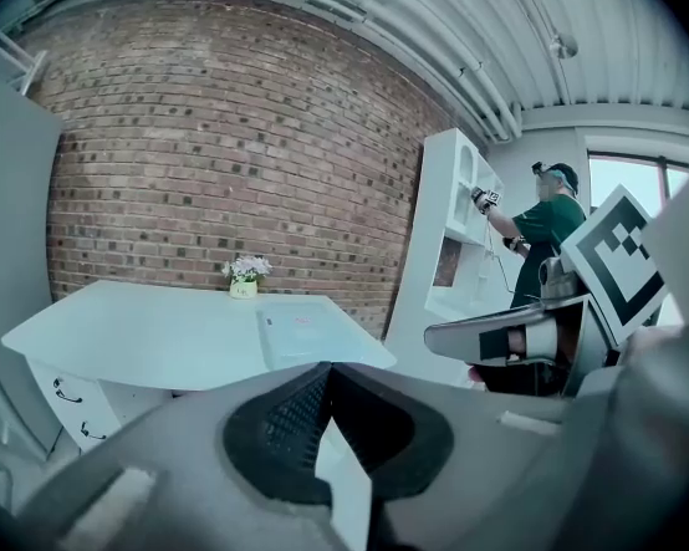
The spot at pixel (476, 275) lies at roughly 146 cm from the camera.
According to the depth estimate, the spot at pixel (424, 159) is 116 cm from the camera.
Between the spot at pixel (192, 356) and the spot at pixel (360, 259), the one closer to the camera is the spot at pixel (192, 356).
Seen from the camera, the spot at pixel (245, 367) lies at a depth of 40 cm.
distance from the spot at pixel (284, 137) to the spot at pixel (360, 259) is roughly 80 cm
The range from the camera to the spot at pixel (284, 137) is 76 cm.
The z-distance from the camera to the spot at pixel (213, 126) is 59 cm.
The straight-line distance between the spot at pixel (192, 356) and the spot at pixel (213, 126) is 93 cm.
